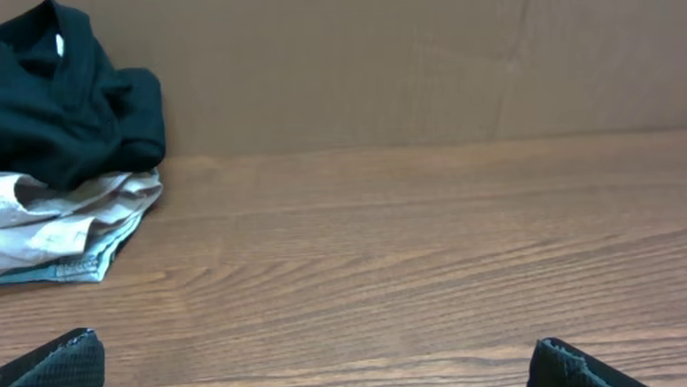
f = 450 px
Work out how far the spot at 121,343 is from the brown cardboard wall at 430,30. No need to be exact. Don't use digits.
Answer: Forty-nine centimetres.
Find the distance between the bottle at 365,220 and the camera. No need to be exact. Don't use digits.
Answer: Not found.
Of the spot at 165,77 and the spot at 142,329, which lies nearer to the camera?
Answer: The spot at 142,329.
